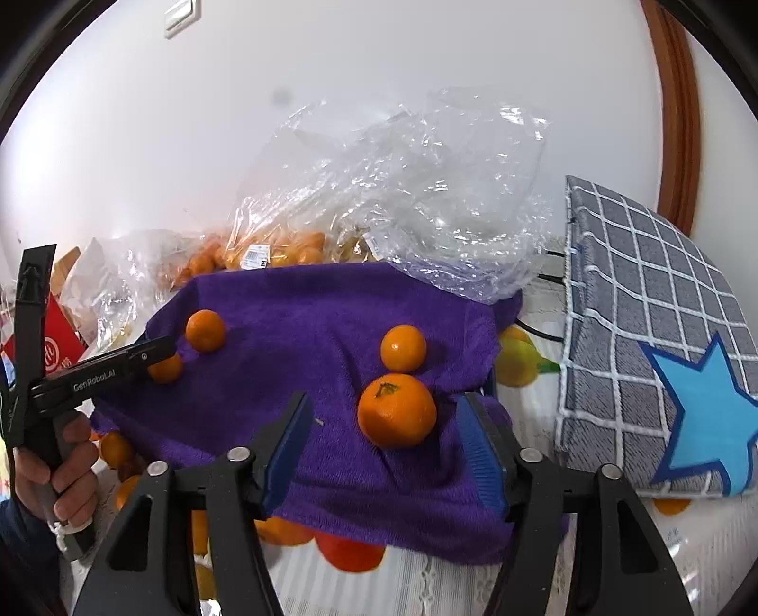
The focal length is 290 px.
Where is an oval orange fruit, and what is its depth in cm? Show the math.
Location: (396, 407)
Opposite edges: (357, 411), (436, 411)
Span in pixels = 436 - 357 = 79 px
Physical span ≈ 4.2 cm
Depth = focal length * physical span / span in pixels = 290 * 4.2 / 79 = 15.4 cm
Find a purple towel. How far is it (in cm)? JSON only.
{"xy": [306, 328], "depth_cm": 25.5}
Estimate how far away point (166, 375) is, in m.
0.21
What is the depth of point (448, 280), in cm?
22.5
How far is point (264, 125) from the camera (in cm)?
34.6
